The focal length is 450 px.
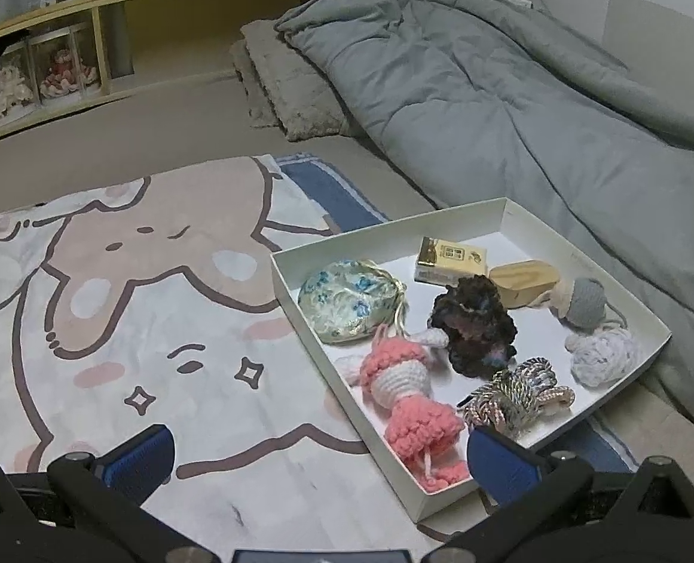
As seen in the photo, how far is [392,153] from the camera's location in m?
0.70

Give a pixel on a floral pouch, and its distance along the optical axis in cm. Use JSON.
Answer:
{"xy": [352, 302], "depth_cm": 39.1}

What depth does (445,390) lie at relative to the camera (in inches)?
13.97

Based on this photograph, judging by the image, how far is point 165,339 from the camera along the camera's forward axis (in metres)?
0.39

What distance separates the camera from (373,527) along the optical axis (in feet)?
0.86

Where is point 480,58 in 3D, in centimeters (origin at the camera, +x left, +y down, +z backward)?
(-24.1, -40.3, -70.4)

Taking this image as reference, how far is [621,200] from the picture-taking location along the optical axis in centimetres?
42.8

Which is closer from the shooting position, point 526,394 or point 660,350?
point 526,394

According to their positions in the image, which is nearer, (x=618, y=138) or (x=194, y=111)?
(x=618, y=138)

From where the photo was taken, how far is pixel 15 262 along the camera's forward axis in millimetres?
463

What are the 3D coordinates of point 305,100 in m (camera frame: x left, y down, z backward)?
(0.077, -0.354, -0.811)

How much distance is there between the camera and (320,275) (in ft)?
1.37

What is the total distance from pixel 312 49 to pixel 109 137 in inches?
17.67

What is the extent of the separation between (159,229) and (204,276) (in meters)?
0.12

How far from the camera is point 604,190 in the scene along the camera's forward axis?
448 millimetres

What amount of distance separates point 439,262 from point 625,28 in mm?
812

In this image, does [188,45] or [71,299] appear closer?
[71,299]

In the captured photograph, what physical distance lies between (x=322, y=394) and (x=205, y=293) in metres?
0.17

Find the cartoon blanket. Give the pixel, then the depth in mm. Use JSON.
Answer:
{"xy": [83, 320], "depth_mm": 395}
